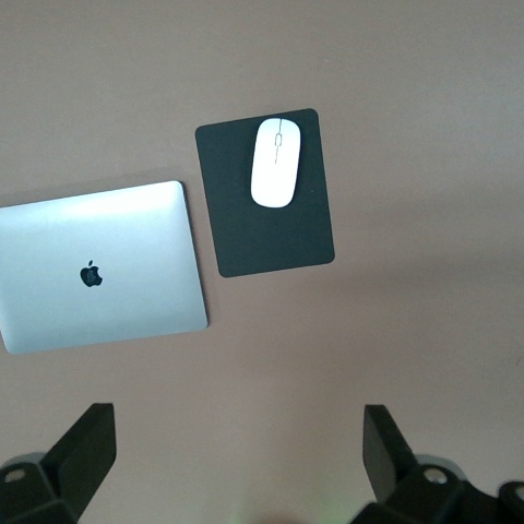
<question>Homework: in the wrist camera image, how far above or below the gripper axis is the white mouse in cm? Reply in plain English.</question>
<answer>Just 18.5 cm up.</answer>
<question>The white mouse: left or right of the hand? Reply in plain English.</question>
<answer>The answer is right.</answer>
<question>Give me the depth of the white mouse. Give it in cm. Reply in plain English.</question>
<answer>Approximately 54.3 cm.</answer>
